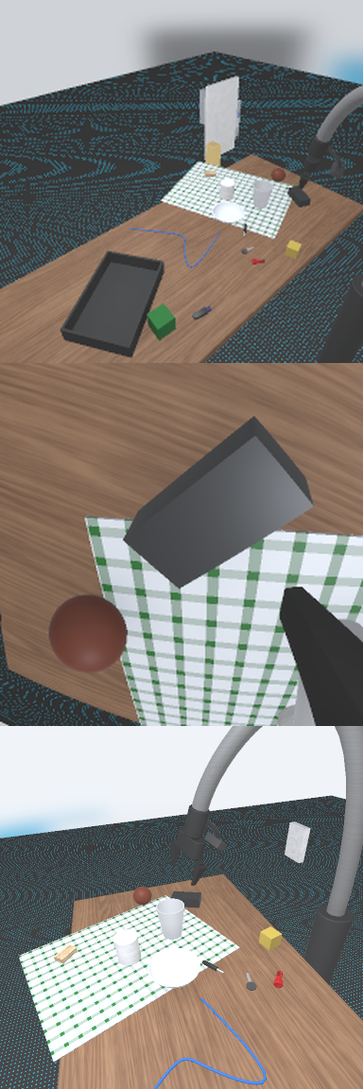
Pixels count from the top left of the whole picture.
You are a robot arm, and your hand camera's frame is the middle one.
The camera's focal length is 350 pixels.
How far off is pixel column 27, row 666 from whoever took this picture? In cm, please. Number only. 36.7
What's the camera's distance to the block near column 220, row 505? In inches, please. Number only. 6.1
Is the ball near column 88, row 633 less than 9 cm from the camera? No.
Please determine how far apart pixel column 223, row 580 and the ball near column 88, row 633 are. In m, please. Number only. 0.092
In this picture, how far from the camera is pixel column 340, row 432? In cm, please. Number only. 15.2
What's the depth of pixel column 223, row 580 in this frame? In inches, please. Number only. 8.7
